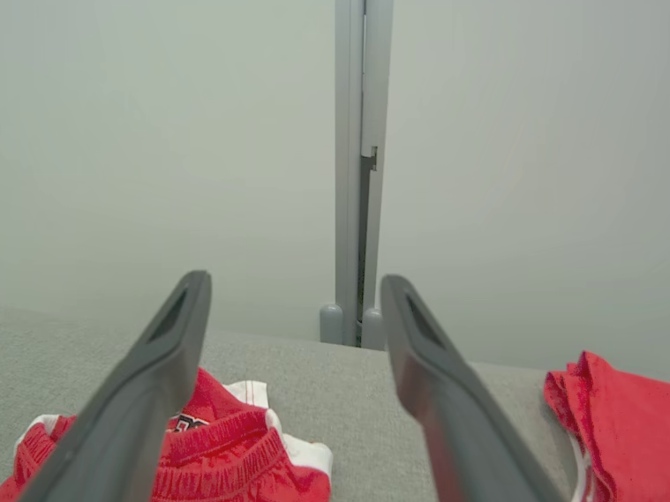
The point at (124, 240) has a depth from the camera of 74.5 cm.
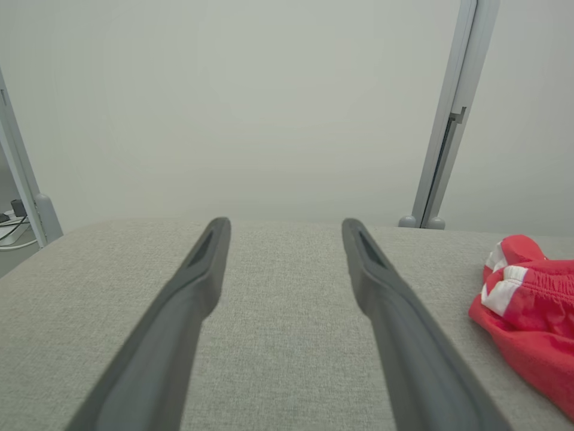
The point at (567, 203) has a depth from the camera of 67.2 cm.
